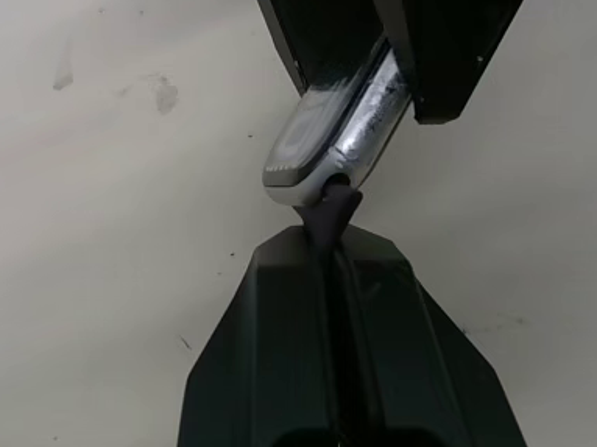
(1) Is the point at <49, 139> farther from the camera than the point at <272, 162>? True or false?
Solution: true
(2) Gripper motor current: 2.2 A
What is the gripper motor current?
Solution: The gripper motor current is 2.2 A.
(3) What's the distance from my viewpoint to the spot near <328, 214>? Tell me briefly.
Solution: Somewhere near 8.8 cm.
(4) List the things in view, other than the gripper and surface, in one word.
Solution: Device
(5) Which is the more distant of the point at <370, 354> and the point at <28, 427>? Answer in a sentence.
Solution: I'd go with the point at <28, 427>.
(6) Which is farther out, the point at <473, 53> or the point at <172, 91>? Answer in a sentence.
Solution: It would be the point at <172, 91>.
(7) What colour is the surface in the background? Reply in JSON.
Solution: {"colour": "white"}
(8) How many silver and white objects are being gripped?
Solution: There is one.
